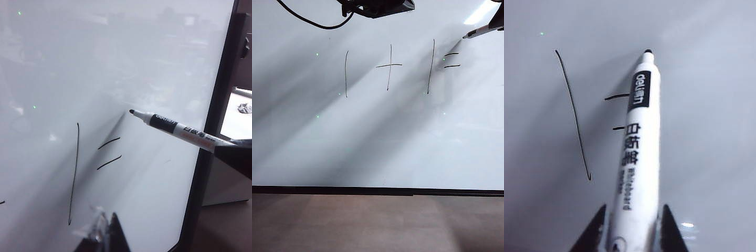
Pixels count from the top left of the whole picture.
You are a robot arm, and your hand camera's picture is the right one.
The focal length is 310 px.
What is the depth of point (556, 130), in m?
0.25
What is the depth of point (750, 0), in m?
0.16
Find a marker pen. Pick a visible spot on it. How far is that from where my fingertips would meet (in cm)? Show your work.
Where the fingertips would meet: at (636, 211), depth ≈ 9.6 cm
Marker pen: at (637, 153), depth ≈ 11.4 cm
Ahead = object depth - fingertip depth = 11.4 - 9.6 = 1.8 cm
Right of the fingertips ≈ -0.1 cm
Down from the fingertips ≈ -1.4 cm
Total distance = √(ahead² + right² + down²) = √(1.8² + (-0.1)² + (-1.4)²) = 2.3 cm
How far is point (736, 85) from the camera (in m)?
0.19
